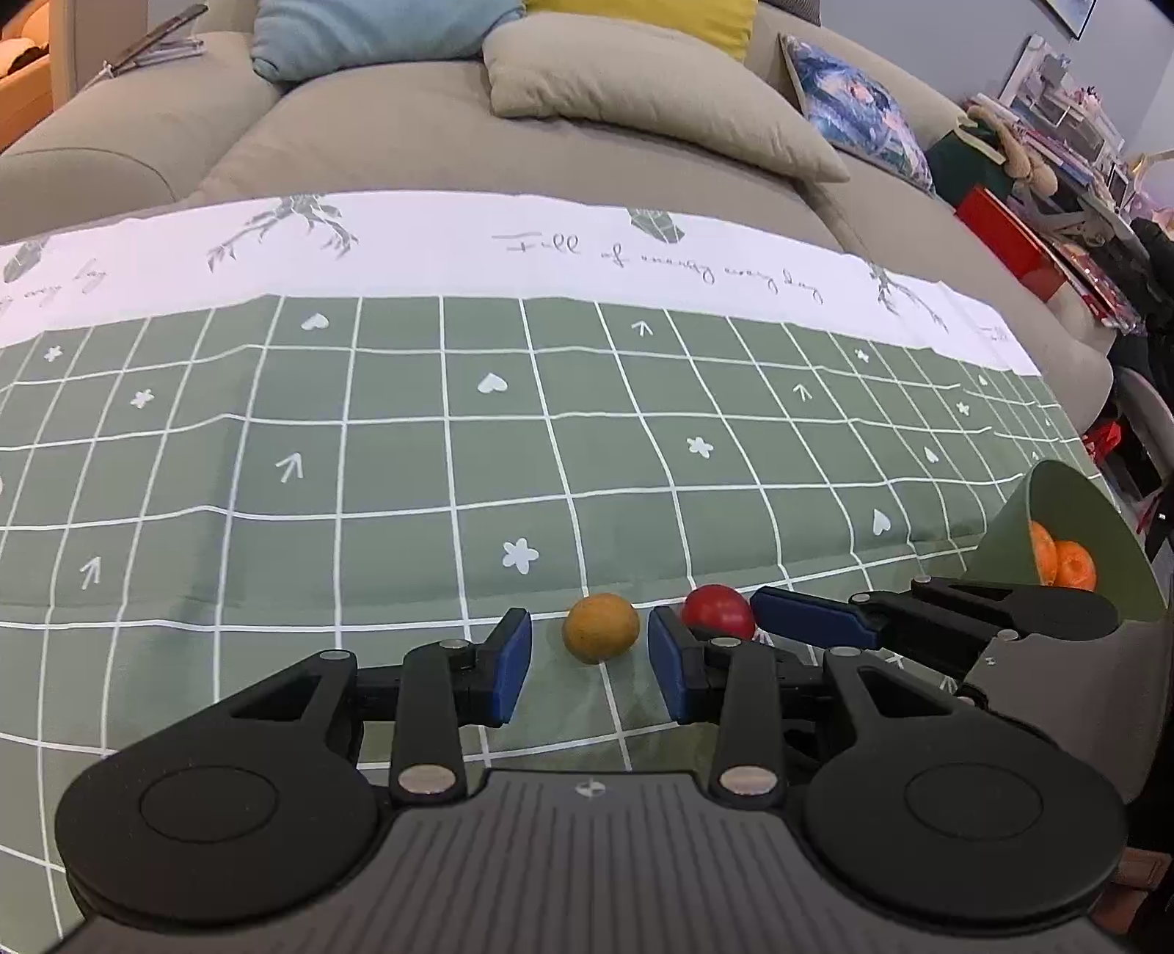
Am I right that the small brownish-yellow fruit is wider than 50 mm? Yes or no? No
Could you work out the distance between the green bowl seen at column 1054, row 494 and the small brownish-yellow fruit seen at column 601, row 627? Approx. 282 mm
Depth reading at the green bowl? Approx. 239 mm
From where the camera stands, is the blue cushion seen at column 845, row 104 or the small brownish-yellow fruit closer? The small brownish-yellow fruit
